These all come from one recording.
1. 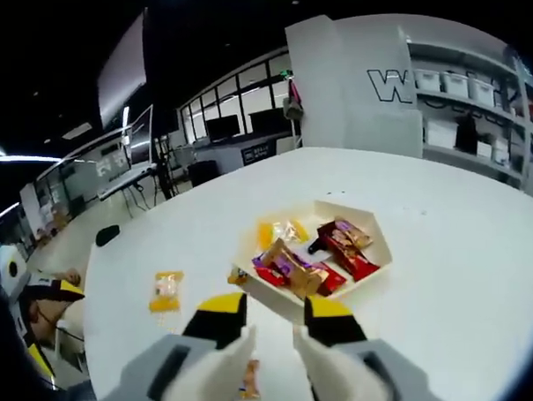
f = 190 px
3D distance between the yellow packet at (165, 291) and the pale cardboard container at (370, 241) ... 29.4 centimeters
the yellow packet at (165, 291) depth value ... 20.3 centimeters
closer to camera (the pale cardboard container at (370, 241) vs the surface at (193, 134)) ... the pale cardboard container at (370, 241)
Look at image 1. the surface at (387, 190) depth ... 40.4 centimeters
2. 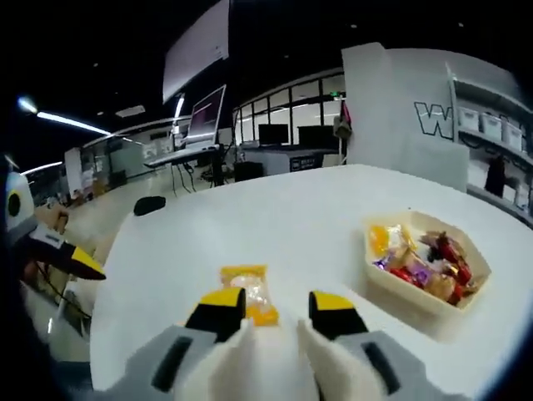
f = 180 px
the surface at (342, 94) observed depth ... 269.0 centimeters
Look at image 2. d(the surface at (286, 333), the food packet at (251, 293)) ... 4.8 centimeters
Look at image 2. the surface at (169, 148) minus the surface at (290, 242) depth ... 510.2 centimeters
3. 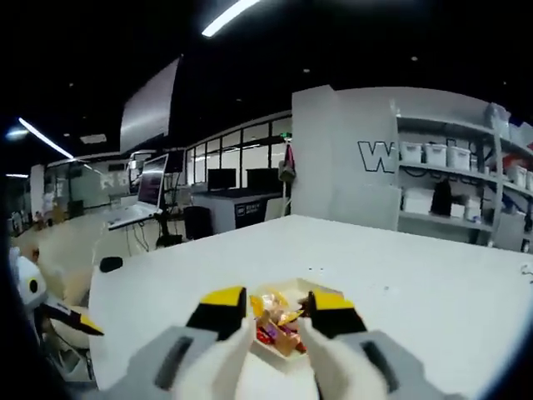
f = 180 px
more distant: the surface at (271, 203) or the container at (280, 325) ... the surface at (271, 203)
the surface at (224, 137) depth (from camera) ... 465.7 centimeters
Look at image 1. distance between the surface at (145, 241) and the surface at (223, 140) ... 264.1 centimeters
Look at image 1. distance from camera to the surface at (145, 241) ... 36.1 centimeters
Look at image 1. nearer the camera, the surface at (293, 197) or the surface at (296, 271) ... the surface at (296, 271)
